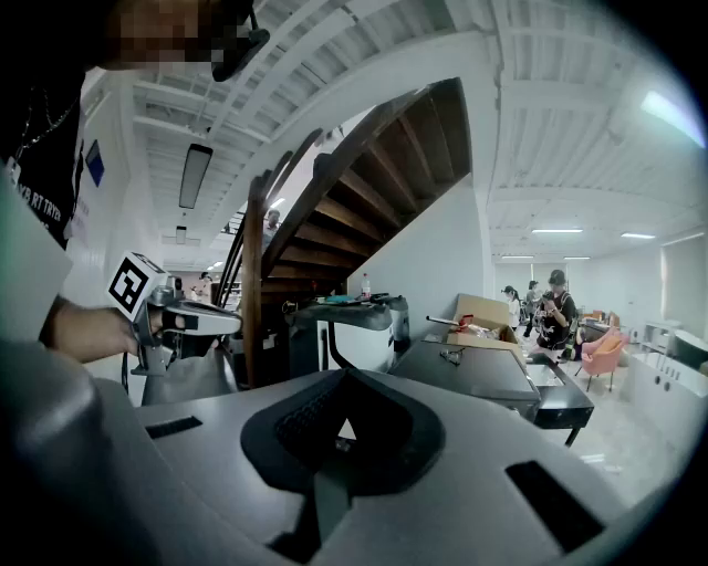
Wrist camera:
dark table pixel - (x=476, y=369)
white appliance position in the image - (x=355, y=337)
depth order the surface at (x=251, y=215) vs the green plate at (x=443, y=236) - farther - No green plate in view.
